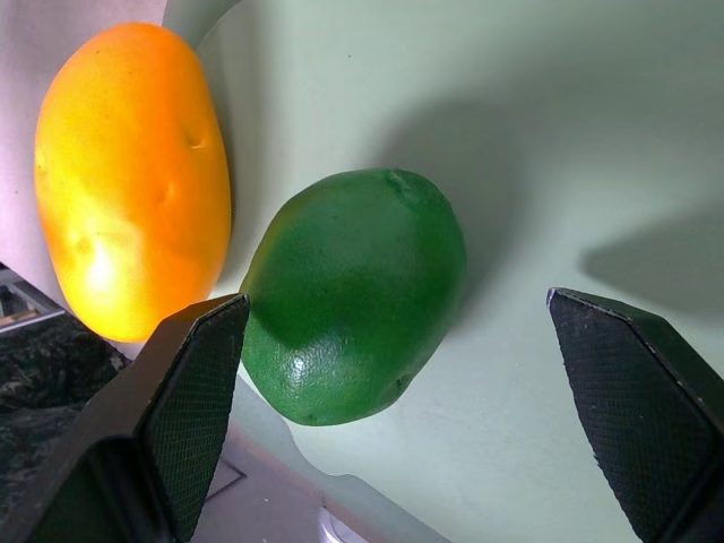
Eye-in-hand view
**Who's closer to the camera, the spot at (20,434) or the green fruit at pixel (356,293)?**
the green fruit at pixel (356,293)

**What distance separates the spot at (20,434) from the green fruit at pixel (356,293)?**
70.9cm

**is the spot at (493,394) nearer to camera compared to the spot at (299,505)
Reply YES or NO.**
YES

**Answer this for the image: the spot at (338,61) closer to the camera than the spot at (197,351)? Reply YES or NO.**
NO

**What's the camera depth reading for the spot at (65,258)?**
14.3cm

